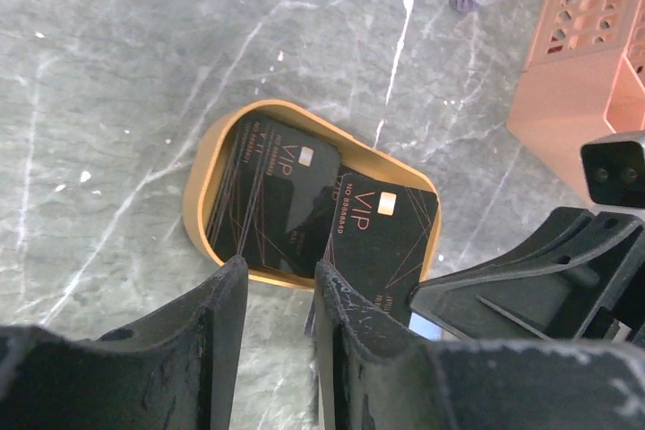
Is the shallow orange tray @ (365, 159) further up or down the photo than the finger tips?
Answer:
In the photo, the shallow orange tray @ (365, 159) appears further up.
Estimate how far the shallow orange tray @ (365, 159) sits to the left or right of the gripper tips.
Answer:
Around 5.3 cm right.
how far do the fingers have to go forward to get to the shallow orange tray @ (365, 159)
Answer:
Roughly 12.3 cm ahead of the tips.
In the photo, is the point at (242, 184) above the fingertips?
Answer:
Yes.
